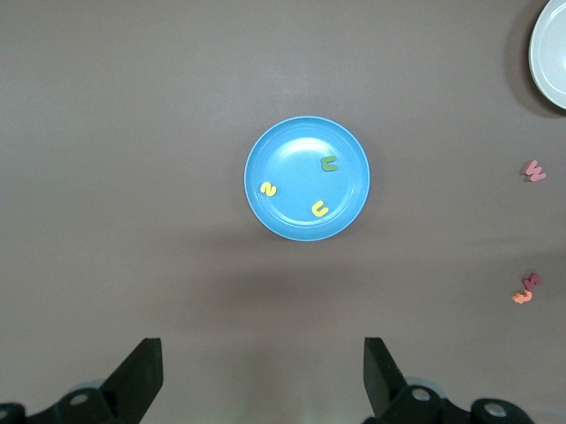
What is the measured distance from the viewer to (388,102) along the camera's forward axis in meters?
0.541

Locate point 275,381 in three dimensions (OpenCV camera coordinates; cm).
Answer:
(-1.9, 30.7, 63.2)

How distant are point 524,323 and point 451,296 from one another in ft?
0.485

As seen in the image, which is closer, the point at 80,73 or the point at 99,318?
the point at 80,73

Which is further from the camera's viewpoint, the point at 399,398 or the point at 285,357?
the point at 285,357

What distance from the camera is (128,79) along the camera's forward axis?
0.534m

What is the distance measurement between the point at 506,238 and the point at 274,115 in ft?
1.457

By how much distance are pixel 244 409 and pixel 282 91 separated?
0.577 metres

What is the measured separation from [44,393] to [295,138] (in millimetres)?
660

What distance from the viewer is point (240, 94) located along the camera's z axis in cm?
53.9

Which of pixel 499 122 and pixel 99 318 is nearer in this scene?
pixel 499 122

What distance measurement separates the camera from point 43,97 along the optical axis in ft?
1.768

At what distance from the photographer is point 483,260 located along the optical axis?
58.9 cm

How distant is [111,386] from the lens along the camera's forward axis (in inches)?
4.50

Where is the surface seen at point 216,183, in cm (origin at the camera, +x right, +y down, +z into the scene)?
(-11.5, -5.3, 56.5)

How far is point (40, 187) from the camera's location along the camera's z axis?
566 mm

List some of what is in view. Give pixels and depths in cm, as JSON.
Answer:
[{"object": "round blue plate", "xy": [292, 159], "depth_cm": 55.2}]

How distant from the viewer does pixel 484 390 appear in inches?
25.05
